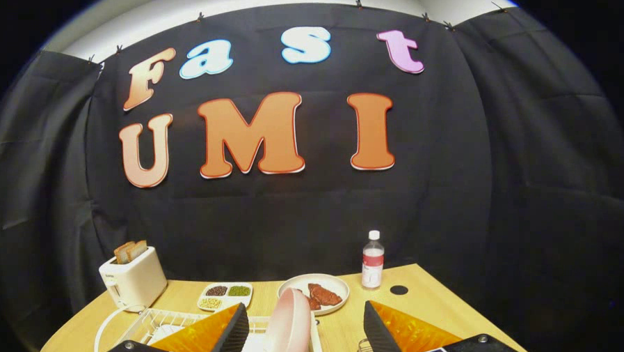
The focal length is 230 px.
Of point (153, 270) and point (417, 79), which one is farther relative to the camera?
point (417, 79)

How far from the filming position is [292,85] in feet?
2.317

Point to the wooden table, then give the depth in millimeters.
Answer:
[463, 329], 284 millimeters

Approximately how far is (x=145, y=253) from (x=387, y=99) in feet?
3.106

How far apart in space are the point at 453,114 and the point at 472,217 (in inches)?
17.67

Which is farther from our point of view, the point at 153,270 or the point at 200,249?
the point at 200,249

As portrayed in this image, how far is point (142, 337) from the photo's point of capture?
27.1cm

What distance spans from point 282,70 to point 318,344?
85.0cm

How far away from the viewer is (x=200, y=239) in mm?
681

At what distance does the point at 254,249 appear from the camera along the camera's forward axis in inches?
27.05

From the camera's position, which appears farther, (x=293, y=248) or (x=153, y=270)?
(x=293, y=248)

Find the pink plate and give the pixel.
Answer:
(285,339)

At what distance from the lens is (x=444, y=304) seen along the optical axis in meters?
0.402

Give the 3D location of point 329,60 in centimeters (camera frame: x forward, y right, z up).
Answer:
(71.8, 6.5, 48.1)

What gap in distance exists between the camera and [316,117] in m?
0.705

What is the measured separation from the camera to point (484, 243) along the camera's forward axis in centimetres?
67.9

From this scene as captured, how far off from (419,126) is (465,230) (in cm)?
46.7

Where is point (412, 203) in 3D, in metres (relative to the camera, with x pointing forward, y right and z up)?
(0.722, 0.343, -0.095)

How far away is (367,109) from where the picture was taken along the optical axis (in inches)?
28.24
